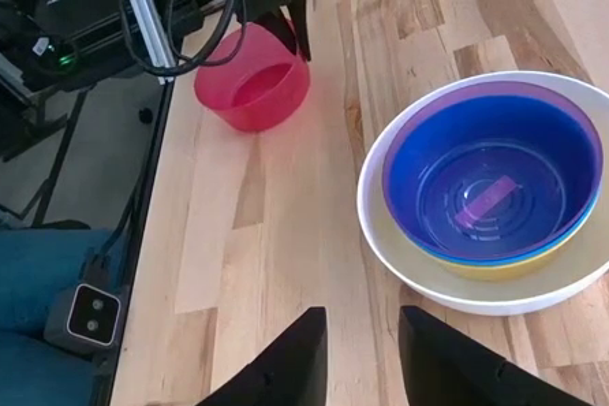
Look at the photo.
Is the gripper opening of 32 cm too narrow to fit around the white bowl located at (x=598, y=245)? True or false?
False.
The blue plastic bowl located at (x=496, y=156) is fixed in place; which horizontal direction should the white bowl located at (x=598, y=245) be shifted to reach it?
Left.
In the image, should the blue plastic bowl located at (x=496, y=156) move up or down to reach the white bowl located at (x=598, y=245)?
Down.
